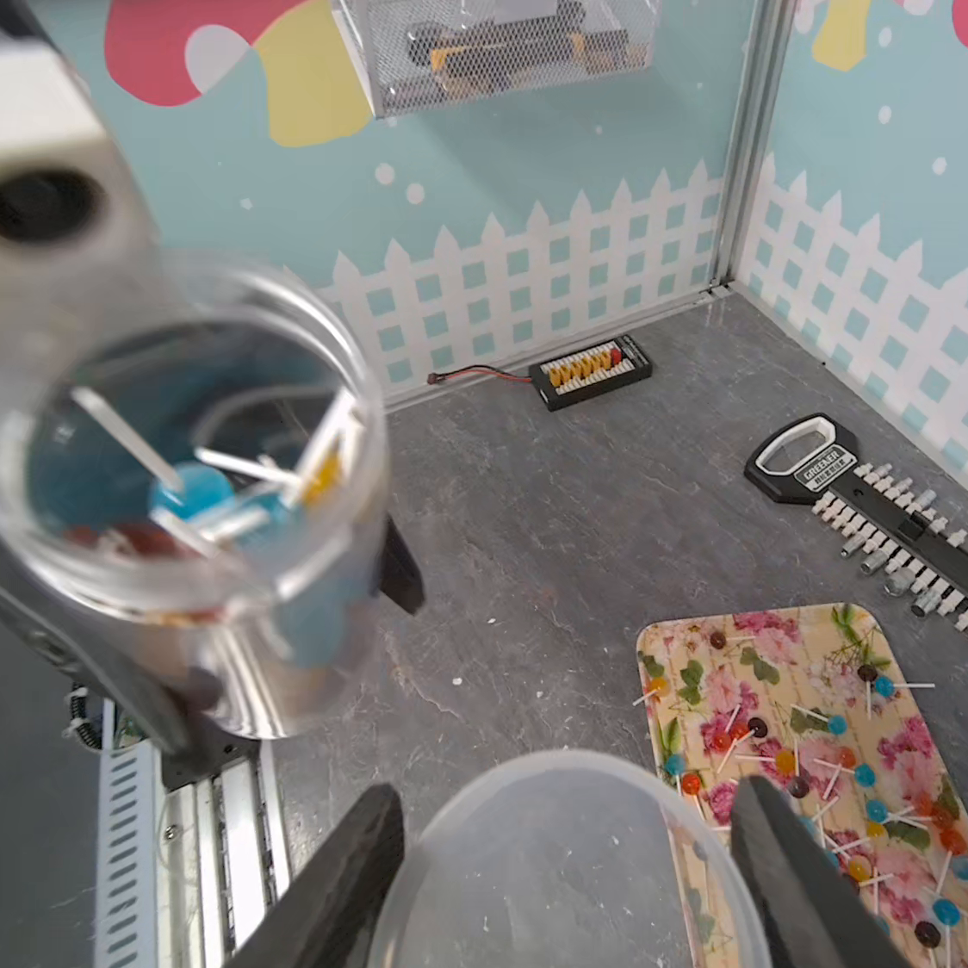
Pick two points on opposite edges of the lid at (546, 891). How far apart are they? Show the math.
Physical size ≈ 5.5 cm
Edges: (390, 891), (747, 891)
Size in pixels = 747 - 390 = 357 px
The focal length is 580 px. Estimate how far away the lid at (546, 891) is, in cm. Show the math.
Distance from the camera = focal length * physical size / size in pixels = 580 * 5.5 / 357 = 8.9 cm
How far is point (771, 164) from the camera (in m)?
0.768
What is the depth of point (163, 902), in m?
0.405
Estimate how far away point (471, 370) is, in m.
0.735
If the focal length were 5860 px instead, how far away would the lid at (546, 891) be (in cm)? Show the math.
Distance from the camera = focal length * physical size / size in pixels = 5860 * 5.5 / 357 = 90.3 cm
